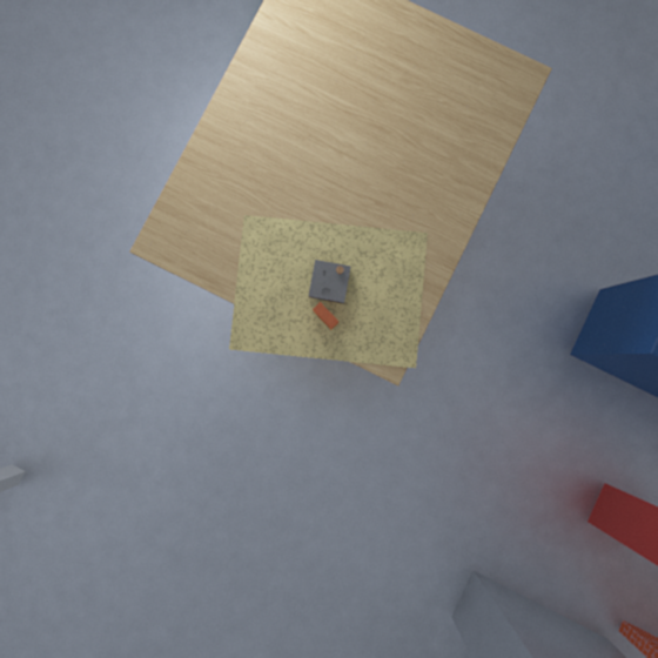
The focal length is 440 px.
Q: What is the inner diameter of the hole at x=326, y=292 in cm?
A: 2.3 centimeters
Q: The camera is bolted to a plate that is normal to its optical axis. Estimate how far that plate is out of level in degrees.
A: 4°
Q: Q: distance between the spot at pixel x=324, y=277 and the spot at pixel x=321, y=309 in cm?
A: 9.4 centimeters
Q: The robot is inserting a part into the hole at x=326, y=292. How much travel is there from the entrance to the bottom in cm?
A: 0.5 centimeters
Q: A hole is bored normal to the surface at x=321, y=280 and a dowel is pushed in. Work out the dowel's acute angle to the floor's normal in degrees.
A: 2°
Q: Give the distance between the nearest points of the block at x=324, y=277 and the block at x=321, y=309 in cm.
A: 1.3 centimeters
